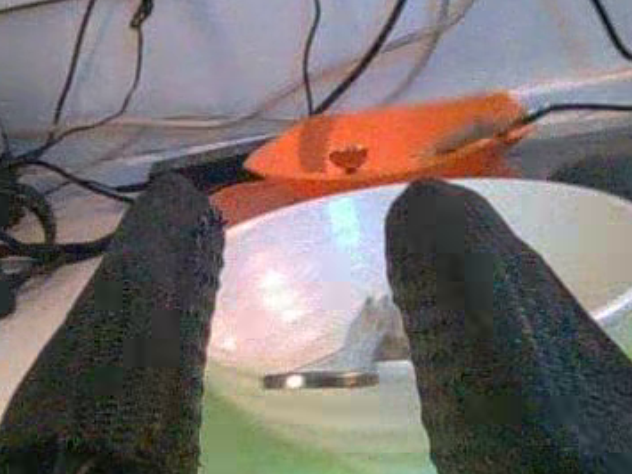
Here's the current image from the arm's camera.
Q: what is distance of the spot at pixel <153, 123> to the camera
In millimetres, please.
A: 656 mm
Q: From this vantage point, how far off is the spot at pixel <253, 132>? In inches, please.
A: 25.9 in
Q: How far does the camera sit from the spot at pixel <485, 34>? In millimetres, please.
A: 644 mm
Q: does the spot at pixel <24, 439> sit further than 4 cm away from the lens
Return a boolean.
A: true
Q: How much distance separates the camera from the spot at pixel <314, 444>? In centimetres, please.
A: 20.5 cm
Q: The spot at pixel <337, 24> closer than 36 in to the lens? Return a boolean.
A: true
